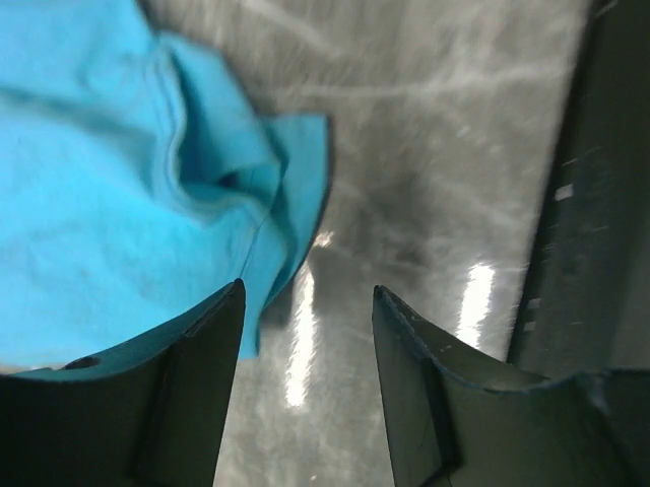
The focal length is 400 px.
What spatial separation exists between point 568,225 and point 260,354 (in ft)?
0.542

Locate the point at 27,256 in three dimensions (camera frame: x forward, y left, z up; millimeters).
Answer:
(201, 151, -5)

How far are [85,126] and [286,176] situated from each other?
0.299 ft

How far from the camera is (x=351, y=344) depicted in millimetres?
206

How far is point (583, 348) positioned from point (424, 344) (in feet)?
0.446

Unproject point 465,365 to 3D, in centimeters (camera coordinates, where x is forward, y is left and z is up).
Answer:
(7.6, -2.7, -2.3)

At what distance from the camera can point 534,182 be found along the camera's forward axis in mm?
181

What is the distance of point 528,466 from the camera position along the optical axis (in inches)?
1.72

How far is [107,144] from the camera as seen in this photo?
6.68 inches

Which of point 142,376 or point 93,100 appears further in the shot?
point 93,100

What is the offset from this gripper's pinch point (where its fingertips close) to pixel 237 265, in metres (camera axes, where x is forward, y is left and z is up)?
(0.040, 0.035, 0.009)

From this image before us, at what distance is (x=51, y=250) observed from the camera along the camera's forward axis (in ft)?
0.655

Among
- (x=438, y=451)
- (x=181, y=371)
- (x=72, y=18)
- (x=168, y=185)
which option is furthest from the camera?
(x=72, y=18)

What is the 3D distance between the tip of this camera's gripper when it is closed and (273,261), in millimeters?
43

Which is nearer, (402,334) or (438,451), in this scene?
(438,451)

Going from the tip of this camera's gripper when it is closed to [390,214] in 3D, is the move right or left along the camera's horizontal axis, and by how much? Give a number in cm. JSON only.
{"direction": "right", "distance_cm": 3.9}

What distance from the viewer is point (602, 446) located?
0.032m

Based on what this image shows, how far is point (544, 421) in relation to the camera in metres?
0.040

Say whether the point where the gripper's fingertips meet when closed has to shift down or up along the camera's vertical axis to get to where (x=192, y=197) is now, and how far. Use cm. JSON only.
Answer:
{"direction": "up", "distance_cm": 3.8}

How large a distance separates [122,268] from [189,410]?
0.127m

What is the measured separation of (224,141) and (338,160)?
56 mm

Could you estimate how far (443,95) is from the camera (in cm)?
18.6

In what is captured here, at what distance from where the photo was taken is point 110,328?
0.198 m

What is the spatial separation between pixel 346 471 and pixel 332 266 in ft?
0.367

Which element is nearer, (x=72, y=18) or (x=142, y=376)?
(x=142, y=376)

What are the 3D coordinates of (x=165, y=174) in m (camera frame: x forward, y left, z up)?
(0.166, 0.066, 0.030)

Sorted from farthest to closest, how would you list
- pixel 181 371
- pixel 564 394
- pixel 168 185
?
pixel 168 185 → pixel 181 371 → pixel 564 394
